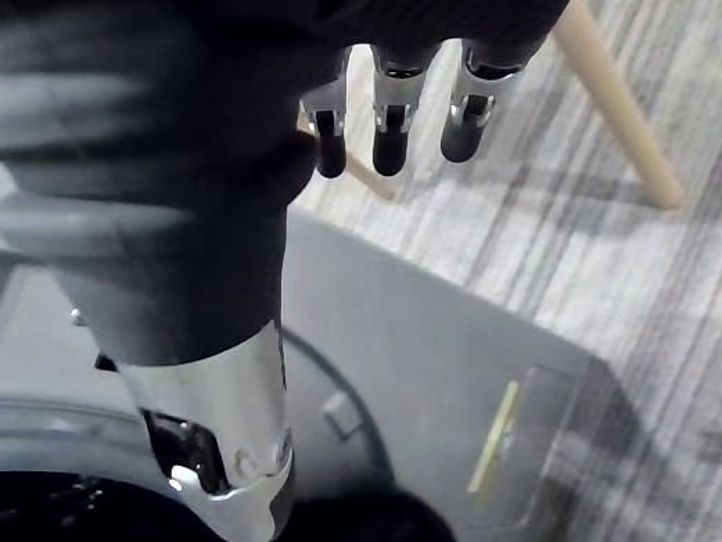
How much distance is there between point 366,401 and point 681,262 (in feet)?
1.131

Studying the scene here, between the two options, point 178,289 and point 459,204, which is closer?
point 178,289

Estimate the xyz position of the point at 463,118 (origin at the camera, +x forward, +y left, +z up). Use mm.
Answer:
(134, -33, 49)

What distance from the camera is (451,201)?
0.616 meters

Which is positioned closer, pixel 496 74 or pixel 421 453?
pixel 496 74

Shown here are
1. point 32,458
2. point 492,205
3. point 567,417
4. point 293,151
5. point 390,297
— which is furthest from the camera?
point 492,205

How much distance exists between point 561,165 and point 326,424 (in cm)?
43.9

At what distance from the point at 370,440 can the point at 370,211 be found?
21.54 inches

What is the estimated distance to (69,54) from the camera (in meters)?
0.040

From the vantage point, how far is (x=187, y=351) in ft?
0.225

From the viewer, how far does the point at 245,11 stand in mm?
42

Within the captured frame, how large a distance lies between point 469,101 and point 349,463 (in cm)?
19.2

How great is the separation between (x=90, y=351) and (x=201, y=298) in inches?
4.25

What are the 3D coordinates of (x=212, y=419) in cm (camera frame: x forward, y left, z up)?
(8.0, 2.8, -2.8)

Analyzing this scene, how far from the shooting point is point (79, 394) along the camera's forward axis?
0.146 metres

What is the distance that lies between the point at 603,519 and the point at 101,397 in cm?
41.9

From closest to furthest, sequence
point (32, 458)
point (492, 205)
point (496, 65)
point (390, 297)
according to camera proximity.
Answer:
point (496, 65)
point (32, 458)
point (390, 297)
point (492, 205)

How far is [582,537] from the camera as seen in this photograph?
386 mm

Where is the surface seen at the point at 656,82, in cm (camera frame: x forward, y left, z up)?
(45.9, -31.7, 20.4)

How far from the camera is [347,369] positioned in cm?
21.3

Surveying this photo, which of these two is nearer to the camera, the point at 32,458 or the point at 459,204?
the point at 32,458

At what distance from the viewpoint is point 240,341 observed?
7.2 centimetres

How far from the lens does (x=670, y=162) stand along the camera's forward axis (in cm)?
42.6
